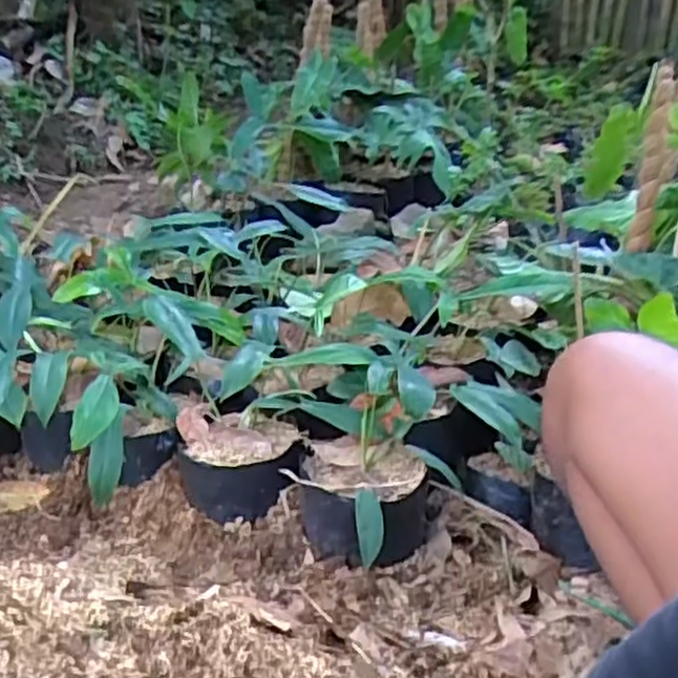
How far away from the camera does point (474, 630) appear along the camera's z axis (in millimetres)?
826

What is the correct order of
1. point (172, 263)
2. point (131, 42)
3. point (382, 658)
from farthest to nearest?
point (131, 42) > point (172, 263) > point (382, 658)

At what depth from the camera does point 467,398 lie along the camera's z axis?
0.97 m

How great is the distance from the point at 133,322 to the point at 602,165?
0.99 meters

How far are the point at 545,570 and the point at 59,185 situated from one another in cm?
161.0

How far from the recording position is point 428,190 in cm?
208.1

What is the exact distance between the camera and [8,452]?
1.12 m

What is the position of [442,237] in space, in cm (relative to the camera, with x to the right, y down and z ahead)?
(19.0, -18.5, 143.4)

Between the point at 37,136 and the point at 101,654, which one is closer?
the point at 101,654

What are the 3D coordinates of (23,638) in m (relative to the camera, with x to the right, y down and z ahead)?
(-0.288, 0.274, 0.663)

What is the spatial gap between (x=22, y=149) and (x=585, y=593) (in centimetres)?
174.2

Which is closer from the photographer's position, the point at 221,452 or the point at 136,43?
the point at 221,452

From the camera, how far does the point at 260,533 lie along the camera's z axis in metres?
0.93

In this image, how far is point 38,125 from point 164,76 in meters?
0.53

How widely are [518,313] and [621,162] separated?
52.8 cm

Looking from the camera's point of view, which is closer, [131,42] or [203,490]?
[203,490]

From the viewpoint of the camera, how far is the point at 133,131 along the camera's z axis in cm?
216.0

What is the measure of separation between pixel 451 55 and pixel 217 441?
5.530ft

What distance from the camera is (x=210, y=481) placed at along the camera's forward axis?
3.086 ft

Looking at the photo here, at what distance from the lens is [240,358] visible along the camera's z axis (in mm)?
1006

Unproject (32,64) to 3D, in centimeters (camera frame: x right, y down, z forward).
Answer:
(-89.3, -79.4, 222.6)

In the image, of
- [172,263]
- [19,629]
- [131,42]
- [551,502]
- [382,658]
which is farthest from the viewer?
[131,42]

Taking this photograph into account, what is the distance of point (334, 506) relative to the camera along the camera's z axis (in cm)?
86.0
